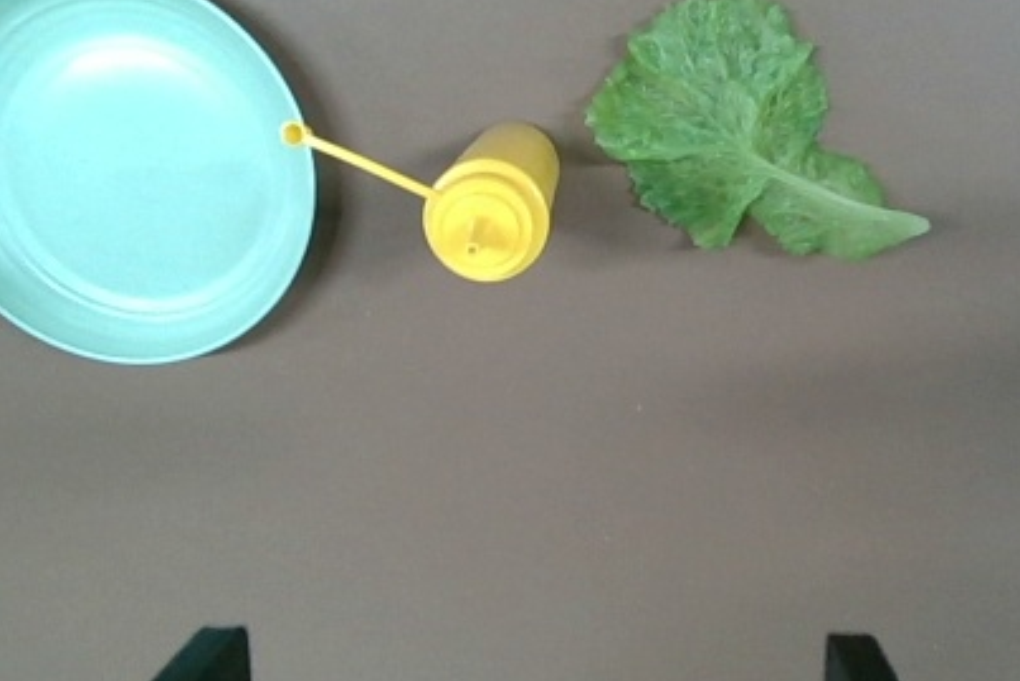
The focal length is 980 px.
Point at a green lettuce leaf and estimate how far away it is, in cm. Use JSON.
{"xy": [715, 105], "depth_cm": 48.0}
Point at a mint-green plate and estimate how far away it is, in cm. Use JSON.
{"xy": [112, 188], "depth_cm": 50.3}
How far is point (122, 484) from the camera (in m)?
0.556
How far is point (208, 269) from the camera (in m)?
0.514
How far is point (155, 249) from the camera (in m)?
0.512
